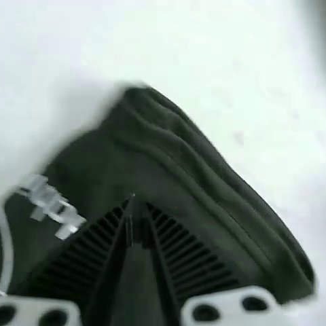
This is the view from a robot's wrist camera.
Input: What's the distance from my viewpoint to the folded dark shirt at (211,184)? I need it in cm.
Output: ~19 cm
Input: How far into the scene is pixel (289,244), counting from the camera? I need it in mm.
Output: ~197 mm
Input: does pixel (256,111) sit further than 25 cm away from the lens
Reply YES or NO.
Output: NO
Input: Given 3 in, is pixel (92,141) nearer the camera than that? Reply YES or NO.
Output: NO
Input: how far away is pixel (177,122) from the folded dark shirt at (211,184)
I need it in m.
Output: ~0.04 m
